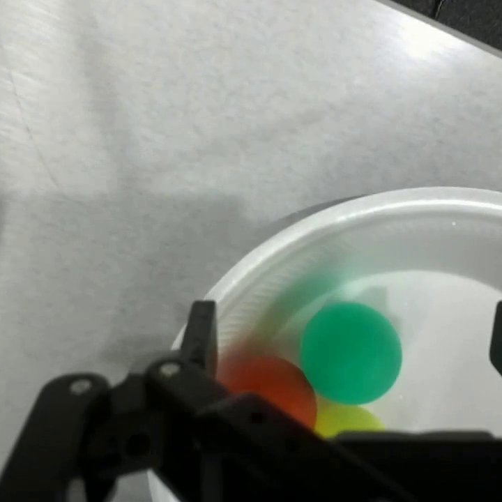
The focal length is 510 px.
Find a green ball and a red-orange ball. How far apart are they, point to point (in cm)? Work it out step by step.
Green ball: at (351, 353), depth ≈ 19.7 cm
Red-orange ball: at (265, 375), depth ≈ 19.6 cm
Offset across the image ≈ 3.4 cm
Depth offset = 19.7 - 19.6 = 0.1 cm
Total distance = sqrt(offset across the image^2 + depth offset^2) = sqrt(3.4^2 + 0.1^2) = 3.4 cm
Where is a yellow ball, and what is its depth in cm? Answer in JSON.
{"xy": [339, 417], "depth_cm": 21.1}
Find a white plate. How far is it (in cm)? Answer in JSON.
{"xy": [420, 252], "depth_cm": 20.5}
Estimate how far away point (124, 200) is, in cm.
21.0
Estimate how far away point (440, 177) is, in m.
0.211
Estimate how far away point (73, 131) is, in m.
0.204
